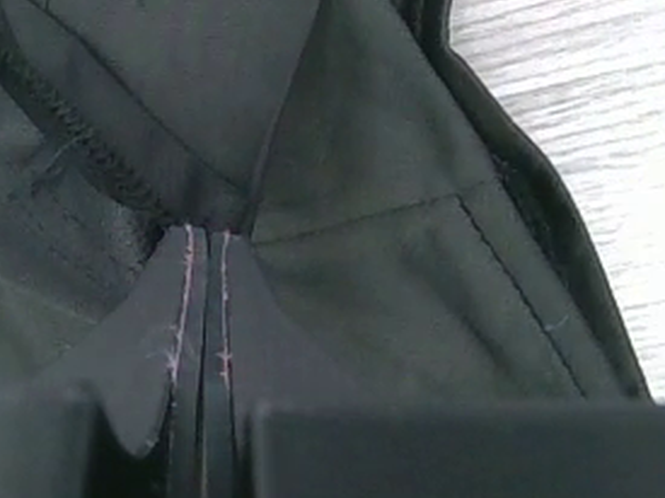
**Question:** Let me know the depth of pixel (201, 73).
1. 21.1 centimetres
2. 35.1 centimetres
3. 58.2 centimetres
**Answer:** 1

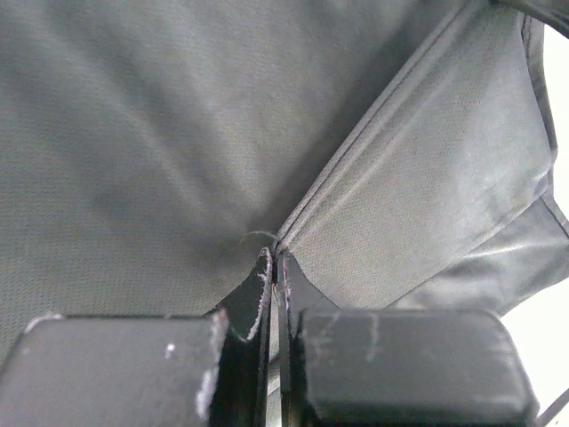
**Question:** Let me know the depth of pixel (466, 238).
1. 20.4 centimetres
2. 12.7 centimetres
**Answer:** 1

